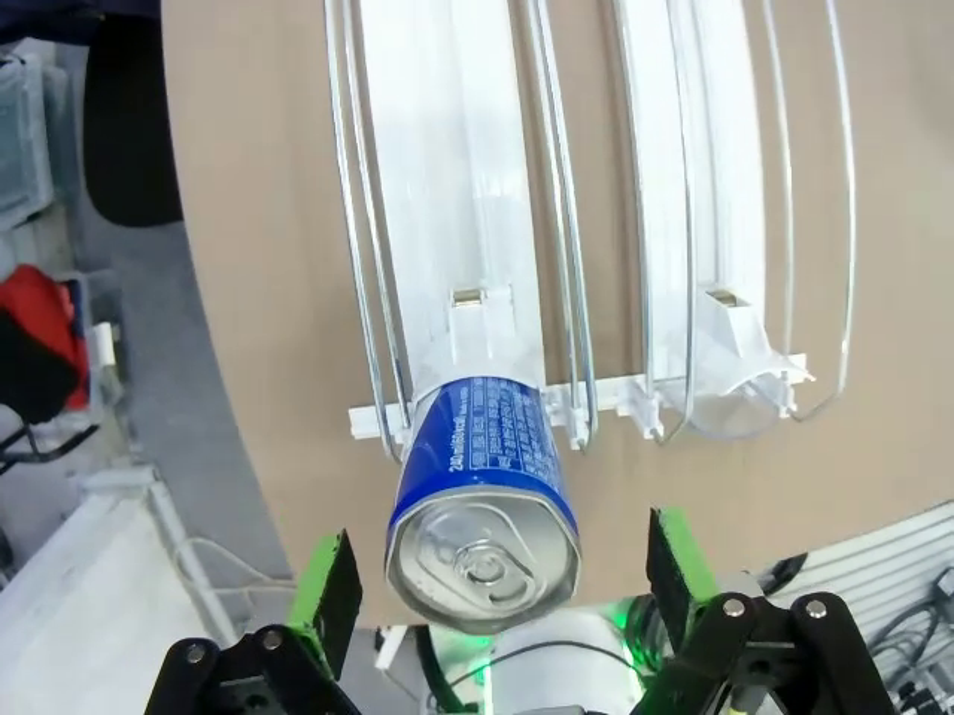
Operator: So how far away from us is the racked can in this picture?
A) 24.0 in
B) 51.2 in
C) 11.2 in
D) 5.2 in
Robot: D
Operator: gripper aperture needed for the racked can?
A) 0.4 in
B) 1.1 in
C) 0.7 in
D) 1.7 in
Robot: D
